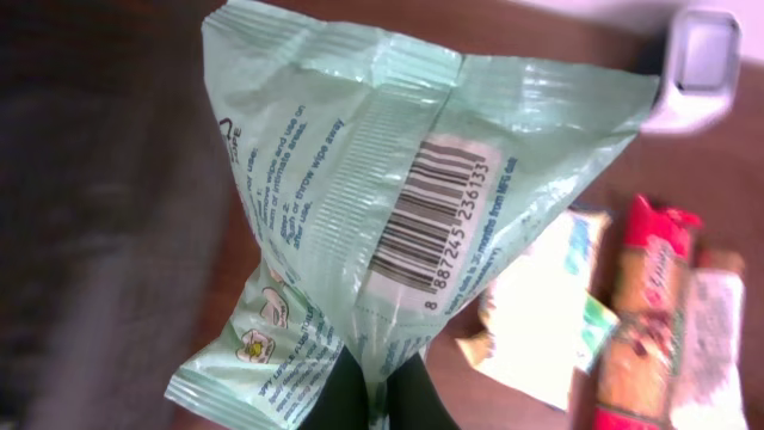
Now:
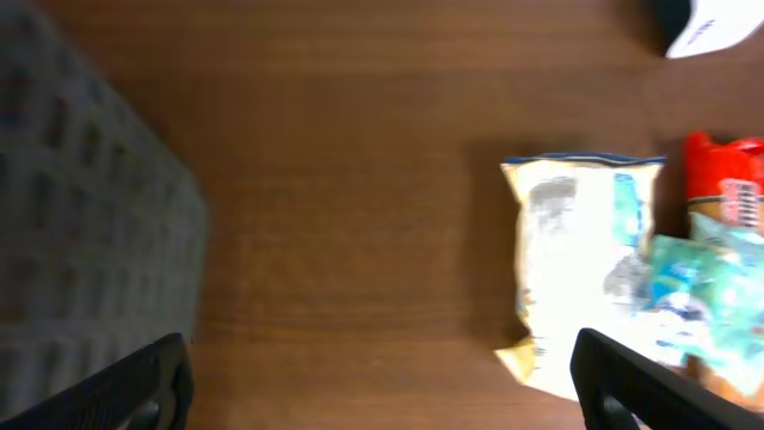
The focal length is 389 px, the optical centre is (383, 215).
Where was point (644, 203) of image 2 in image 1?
[590, 243]
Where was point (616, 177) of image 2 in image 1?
[576, 220]
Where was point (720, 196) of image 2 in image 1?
[644, 248]
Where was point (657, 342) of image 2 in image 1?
[576, 351]
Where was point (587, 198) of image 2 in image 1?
[551, 233]
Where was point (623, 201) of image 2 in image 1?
[576, 239]
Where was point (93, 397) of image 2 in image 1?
on the gripper
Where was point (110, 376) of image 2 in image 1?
on the gripper
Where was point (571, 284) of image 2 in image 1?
[524, 297]
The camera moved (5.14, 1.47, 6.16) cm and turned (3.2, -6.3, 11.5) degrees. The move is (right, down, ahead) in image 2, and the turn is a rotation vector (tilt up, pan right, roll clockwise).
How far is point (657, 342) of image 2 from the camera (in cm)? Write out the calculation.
In image 1: (576, 351)
Lens distortion: small
Corrected for the turn = (576, 351) rotated by (-3.2, 6.3, -11.5) degrees = (665, 336)
Disparity in x = 665 - 657 = 8 px, too small to triangulate
Estimated depth ≈ 31.3 cm
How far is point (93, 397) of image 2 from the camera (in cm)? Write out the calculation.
In image 1: it moves with the camera, so can't triangulate
Estimated depth ≈ 6.5 cm
